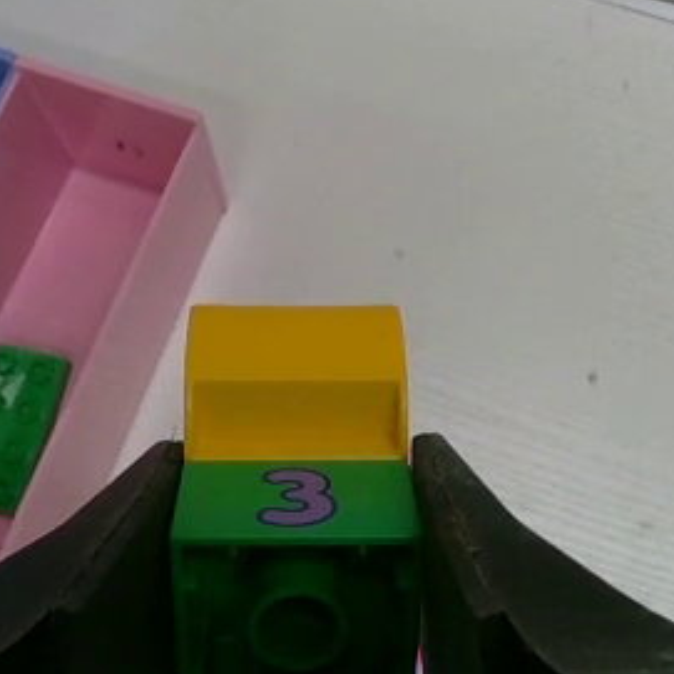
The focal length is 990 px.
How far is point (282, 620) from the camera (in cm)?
12.2
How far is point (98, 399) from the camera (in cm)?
33.9
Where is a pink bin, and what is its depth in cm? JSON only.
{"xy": [70, 237], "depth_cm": 41.3}
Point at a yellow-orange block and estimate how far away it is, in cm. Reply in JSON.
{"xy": [287, 381], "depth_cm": 13.9}
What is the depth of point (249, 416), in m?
0.140
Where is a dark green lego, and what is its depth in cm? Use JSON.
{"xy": [297, 555], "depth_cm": 12.0}
